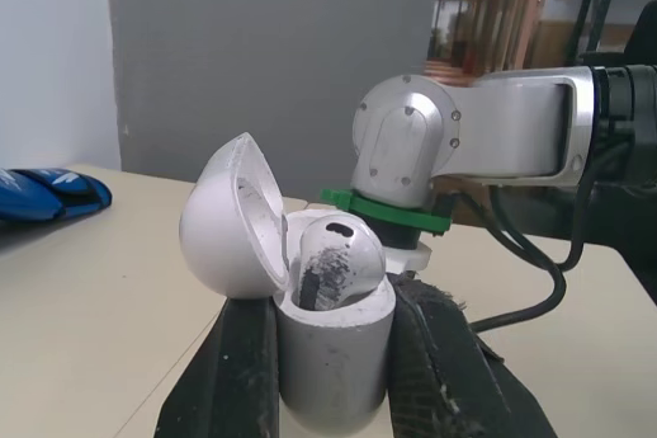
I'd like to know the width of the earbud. roughly 1.4 centimetres
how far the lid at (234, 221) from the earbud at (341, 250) roughly 2.0 centimetres
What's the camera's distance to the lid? roughly 7.3 centimetres
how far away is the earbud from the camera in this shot roughly 8.2 centimetres
